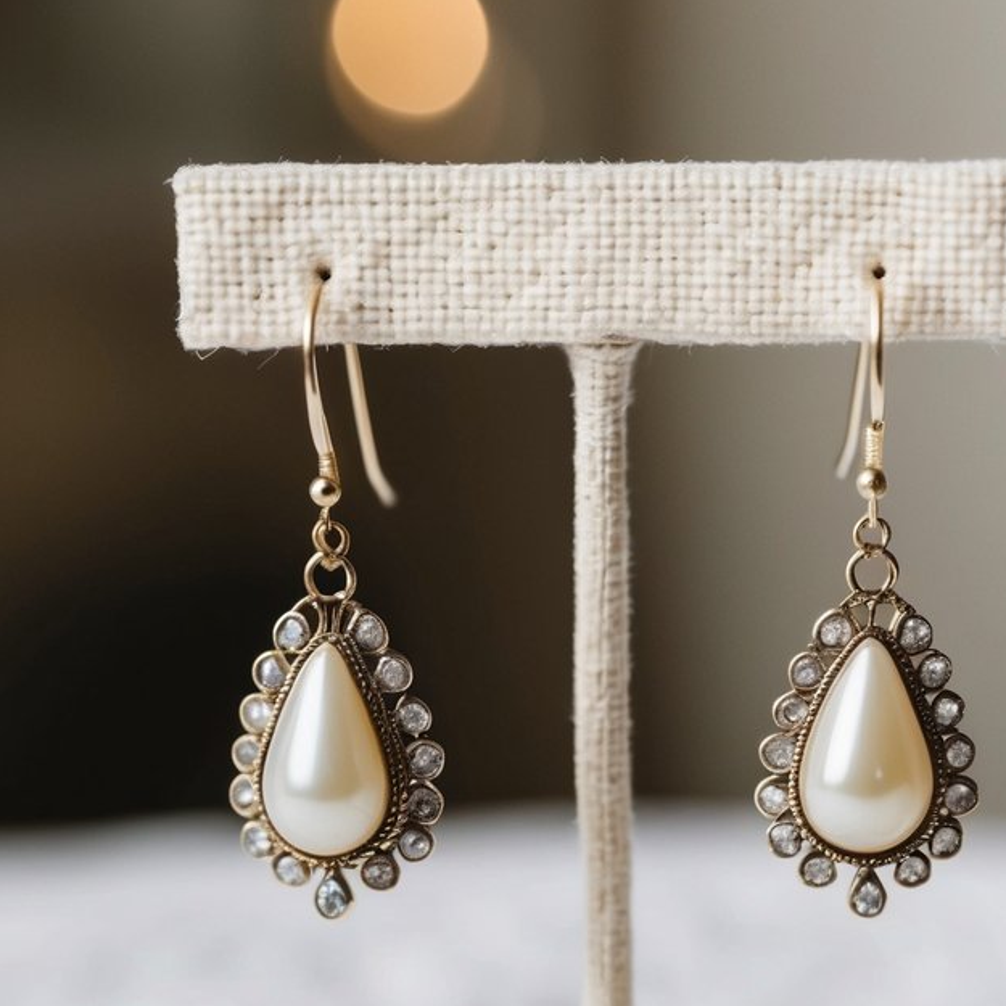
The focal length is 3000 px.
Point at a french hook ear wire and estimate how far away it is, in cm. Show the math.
Pixel: (319, 417)
Edges: (316, 269), (380, 503)
Apparent size = √((380 - 316)² + (503 - 269)²) = 243 px
Actual size ≈ 1.8 cm
Depth = focal length · actual size / apparent size = 3000 · 1.8 / 243 = 22.2 cm
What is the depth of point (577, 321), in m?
0.22
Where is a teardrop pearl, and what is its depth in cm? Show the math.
Pixel: (866, 758)
Edges: (863, 853), (871, 639)
Apparent size = √((871 - 863)² + (853 - 639)²) = 214 px
Actual size ≈ 1.6 cm
Depth = focal length · actual size / apparent size = 3000 · 1.6 / 214 = 22.4 cm
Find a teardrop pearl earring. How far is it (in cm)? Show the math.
Pixel: (866, 705)
Edges: (866, 916), (878, 264)
Apparent size = √((878 - 866)² + (916 - 264)²) = 652 px
Actual size ≈ 4.8 cm
Depth = focal length · actual size / apparent size = 3000 · 4.8 / 652 = 22.1 cm
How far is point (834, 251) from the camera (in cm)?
22.1
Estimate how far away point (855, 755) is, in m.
0.22
